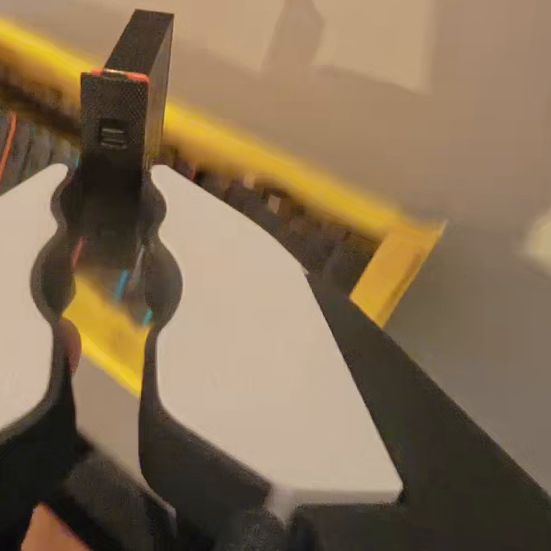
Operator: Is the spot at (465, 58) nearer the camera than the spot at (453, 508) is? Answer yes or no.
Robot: no
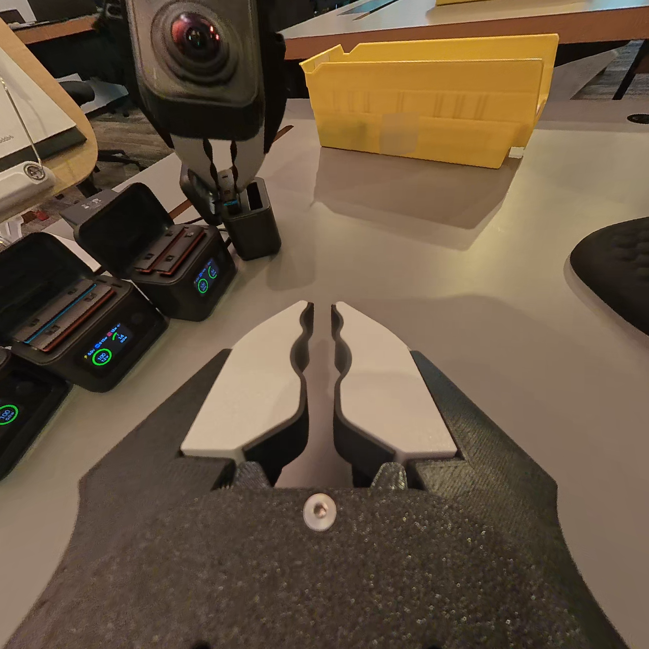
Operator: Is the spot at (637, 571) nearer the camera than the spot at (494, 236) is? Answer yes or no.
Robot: yes
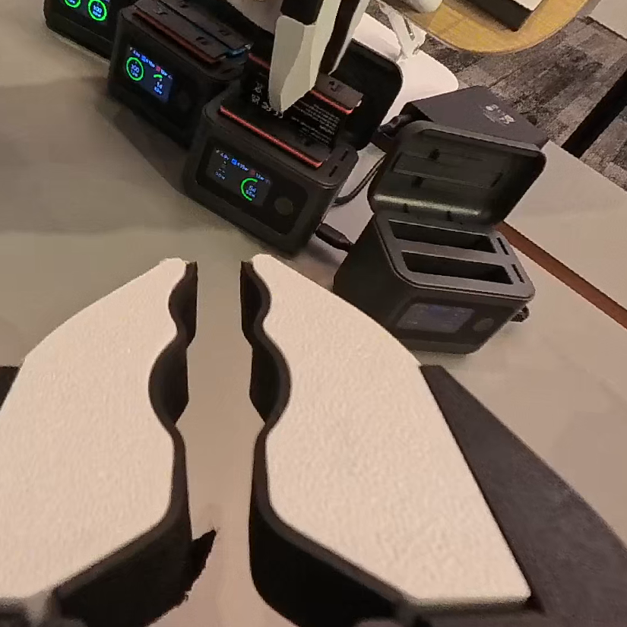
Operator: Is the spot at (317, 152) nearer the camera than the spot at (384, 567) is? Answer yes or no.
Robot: no
